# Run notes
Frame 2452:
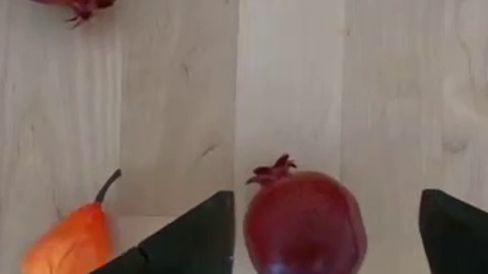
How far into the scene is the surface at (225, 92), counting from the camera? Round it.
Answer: Somewhere near 19 cm.
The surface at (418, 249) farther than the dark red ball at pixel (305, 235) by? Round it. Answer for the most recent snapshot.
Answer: Just about 4 cm.
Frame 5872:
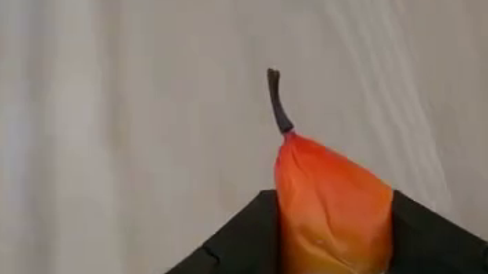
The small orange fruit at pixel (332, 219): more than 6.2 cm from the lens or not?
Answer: Yes
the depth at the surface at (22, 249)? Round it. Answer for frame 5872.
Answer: About 22 cm from the camera.
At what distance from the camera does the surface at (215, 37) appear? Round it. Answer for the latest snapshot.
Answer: Looks like 20 cm.
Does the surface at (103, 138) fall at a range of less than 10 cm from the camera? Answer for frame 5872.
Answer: No
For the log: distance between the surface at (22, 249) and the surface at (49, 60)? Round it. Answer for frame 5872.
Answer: It comes to 10 cm.
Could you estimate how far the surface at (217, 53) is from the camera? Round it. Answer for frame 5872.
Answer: It's about 20 cm away.
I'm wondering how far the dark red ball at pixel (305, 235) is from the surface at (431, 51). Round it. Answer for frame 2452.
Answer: My estimate is 11 cm.
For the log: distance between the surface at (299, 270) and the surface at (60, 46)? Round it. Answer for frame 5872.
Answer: It's about 20 cm.
